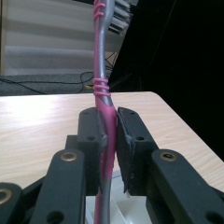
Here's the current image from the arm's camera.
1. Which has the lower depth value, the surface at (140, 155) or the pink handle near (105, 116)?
the surface at (140, 155)
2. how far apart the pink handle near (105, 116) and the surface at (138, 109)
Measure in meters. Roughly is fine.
0.45 m
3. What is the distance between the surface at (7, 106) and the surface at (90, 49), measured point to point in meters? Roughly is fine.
1.50 m
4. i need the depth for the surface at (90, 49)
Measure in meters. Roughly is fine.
1.77 m
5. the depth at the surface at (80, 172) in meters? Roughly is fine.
0.06 m
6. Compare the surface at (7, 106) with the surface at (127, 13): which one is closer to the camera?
the surface at (127, 13)
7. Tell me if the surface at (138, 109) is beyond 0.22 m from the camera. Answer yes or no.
yes
